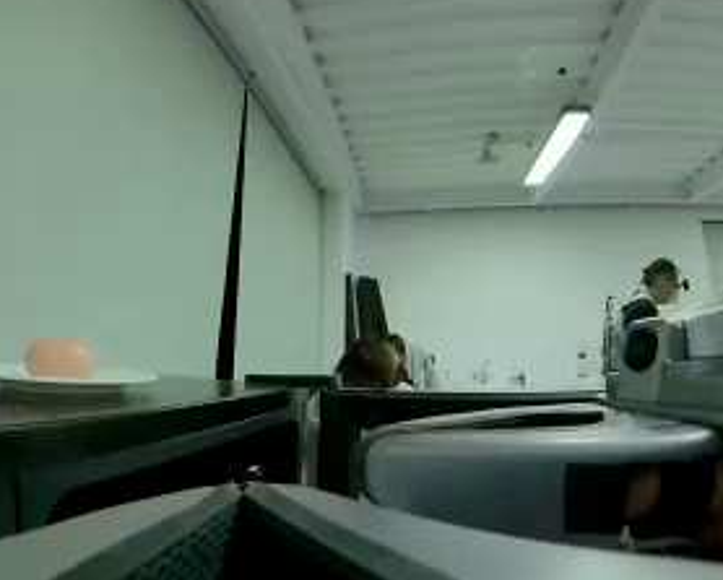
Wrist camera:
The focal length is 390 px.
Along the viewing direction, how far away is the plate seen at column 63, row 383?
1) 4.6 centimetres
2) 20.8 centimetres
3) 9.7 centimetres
2
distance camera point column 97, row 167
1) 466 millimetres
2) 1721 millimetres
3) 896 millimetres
3
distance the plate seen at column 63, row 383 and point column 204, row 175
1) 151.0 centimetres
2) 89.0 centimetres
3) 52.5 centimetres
1
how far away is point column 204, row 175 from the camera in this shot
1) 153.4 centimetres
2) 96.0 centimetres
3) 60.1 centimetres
1
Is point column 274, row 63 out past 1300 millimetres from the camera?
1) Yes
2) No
1
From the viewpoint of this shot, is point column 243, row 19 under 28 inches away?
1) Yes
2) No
2
